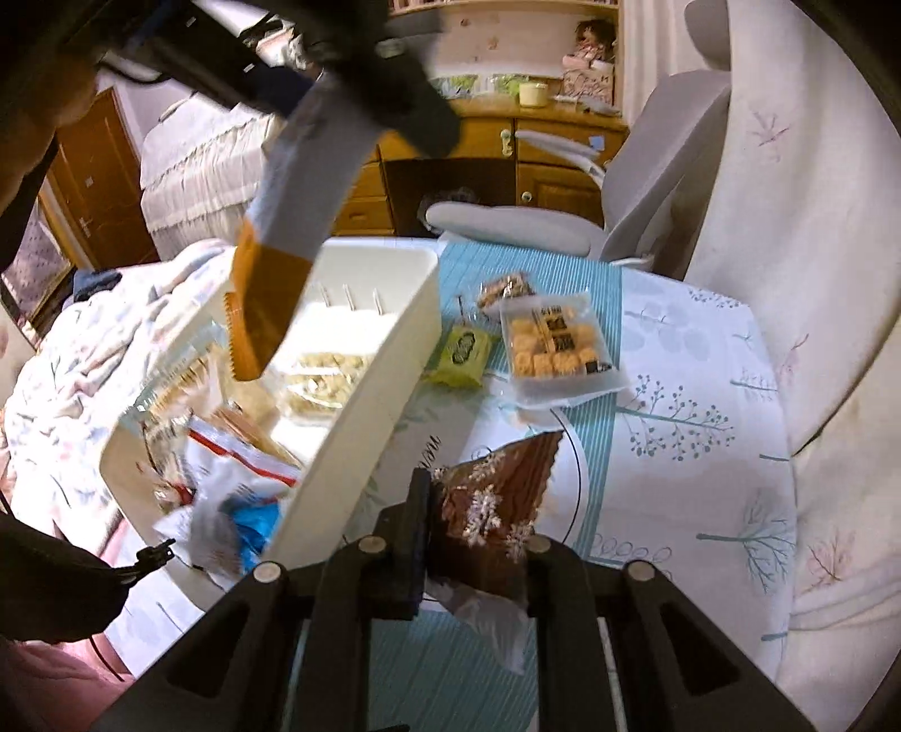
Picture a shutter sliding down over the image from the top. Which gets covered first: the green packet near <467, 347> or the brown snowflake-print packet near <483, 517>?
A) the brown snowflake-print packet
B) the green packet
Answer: B
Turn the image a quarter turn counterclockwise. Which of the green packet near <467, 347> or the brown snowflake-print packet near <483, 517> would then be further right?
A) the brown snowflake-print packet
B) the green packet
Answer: A
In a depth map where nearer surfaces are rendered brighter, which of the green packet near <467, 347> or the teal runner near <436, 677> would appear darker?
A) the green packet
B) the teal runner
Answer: A
